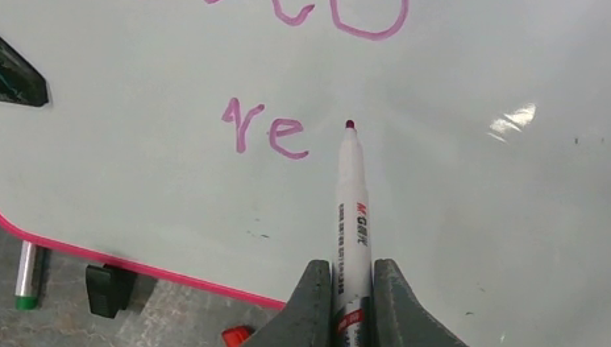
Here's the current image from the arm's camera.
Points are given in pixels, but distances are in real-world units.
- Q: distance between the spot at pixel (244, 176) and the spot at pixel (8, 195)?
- about 13.3 cm
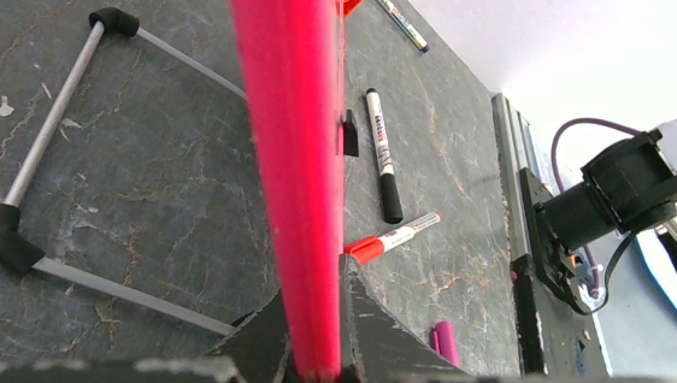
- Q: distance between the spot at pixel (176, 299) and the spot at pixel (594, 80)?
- about 77.2 cm
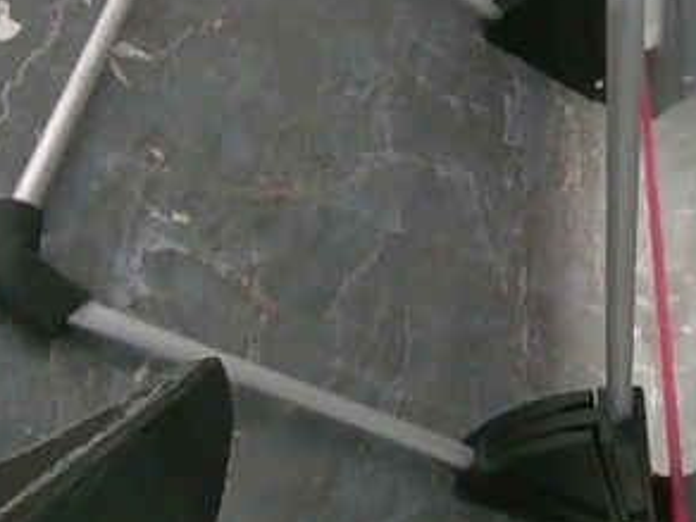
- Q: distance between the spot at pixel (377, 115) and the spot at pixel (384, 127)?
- about 0.4 cm
